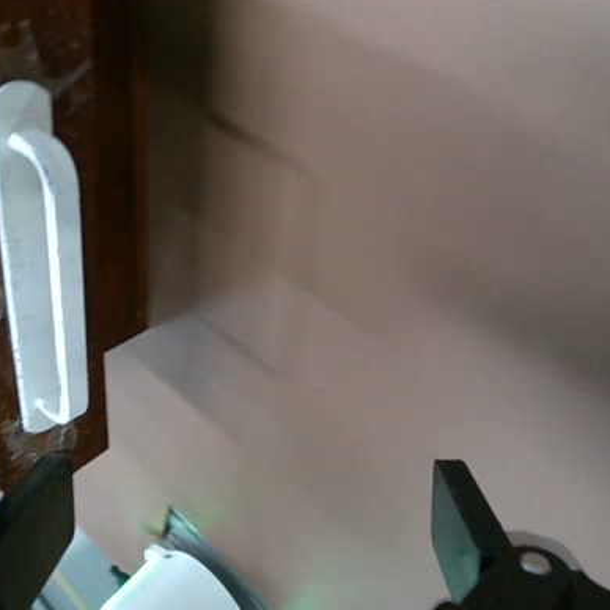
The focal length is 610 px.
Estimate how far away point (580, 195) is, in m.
0.27
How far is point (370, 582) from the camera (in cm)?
47.1
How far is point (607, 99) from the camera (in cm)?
24.9
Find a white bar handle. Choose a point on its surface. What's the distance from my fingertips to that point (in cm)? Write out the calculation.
Where the fingertips would meet: at (247, 437), depth: about 16.3 cm
White bar handle: at (38, 277), depth: about 29.9 cm
Forward = object depth - fingertip depth = 29.9 - 16.3 = 13.6 cm
Right of the fingertips: about -11.3 cm
Down from the fingertips: about -3.5 cm
Distance = sqrt(forward^2 + right^2 + down^2) = sqrt(13.6^2 + (-11.3)^2 + (-3.5)^2) = 18.0 cm
